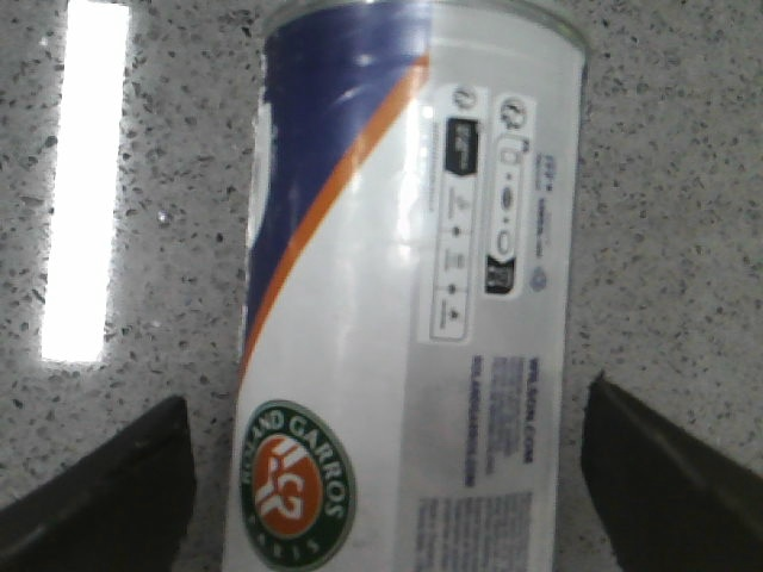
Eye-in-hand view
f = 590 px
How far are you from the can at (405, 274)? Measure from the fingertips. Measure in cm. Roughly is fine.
about 4 cm
